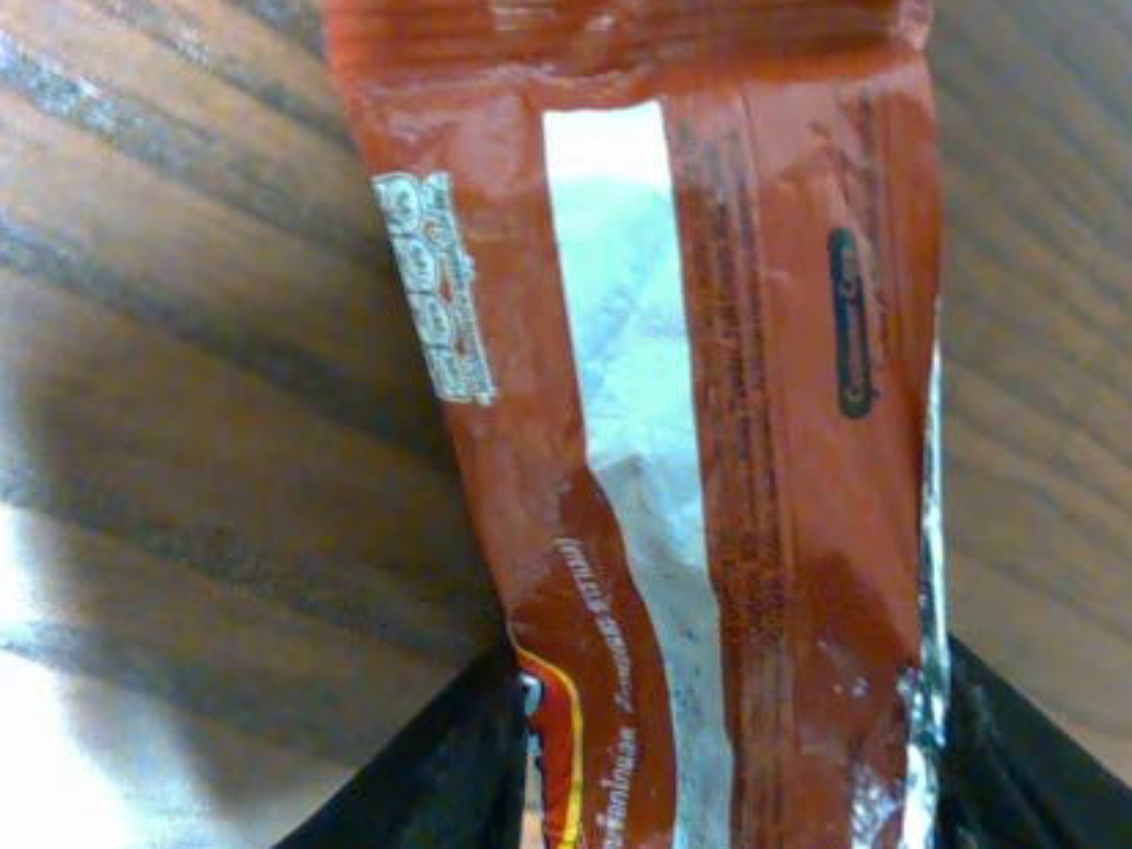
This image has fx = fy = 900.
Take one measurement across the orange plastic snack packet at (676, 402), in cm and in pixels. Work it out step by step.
Actual span ≈ 4.2 cm
Edge pixels: (447, 412), (936, 391)
Span in the image = √((936 - 447)² + (412 - 391)²) = 489 px
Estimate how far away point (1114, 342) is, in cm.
12.7
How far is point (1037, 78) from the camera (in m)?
0.107
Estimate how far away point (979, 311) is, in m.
0.113
